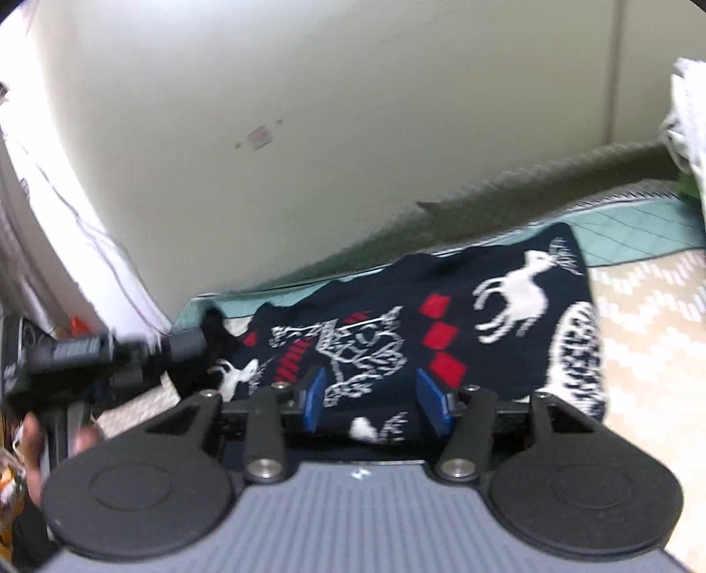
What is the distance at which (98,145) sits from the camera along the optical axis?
19.07 inches

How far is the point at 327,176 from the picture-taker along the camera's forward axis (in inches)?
15.73

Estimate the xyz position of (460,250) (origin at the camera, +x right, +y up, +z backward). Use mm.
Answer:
(103, 49, -339)

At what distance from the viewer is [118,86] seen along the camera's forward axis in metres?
0.380

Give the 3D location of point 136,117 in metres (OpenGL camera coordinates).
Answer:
(-0.400, 0.317, -0.417)

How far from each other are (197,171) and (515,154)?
455mm

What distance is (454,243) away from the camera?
0.359 m

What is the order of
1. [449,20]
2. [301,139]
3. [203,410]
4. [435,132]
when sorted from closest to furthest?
[203,410]
[449,20]
[435,132]
[301,139]

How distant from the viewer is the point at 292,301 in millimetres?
446

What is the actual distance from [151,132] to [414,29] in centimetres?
45.3

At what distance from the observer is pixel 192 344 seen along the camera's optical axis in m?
0.212

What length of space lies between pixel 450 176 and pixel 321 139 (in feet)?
0.532

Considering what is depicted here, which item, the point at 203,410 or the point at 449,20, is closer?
the point at 203,410

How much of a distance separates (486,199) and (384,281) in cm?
14.2

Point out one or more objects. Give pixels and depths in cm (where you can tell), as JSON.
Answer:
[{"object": "wall", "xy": [353, 110], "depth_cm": 33.5}, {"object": "navy sweater", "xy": [446, 335]}, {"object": "patterned bedcover", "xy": [653, 335]}]

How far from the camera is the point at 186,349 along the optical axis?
0.208 meters

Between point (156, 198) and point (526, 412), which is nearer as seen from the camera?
point (526, 412)

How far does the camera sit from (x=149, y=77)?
0.359m
